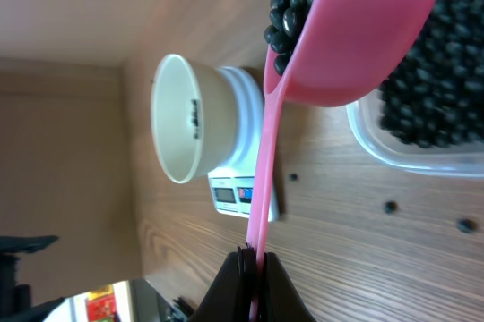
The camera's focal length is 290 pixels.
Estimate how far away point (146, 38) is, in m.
0.774
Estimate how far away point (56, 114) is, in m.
0.944
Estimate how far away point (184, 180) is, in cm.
37.3
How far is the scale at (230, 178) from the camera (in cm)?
43.8
